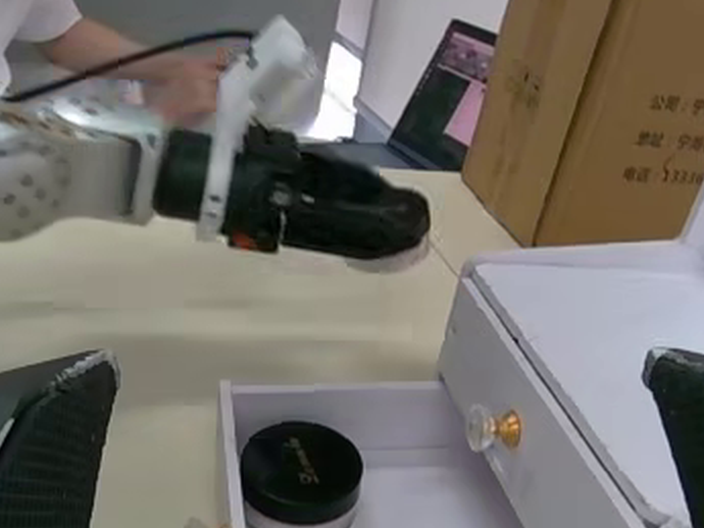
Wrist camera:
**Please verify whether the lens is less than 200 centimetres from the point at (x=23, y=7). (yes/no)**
Yes.

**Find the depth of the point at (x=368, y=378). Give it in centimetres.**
The camera is 46.7 centimetres from the point at (x=368, y=378).

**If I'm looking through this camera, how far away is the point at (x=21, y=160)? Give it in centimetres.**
About 34.9 centimetres from the camera.

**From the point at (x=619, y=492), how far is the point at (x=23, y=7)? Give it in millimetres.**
It's about 1035 millimetres.

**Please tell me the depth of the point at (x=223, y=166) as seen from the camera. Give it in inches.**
Depth: 15.3 inches.

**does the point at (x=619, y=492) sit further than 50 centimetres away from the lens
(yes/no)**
No.

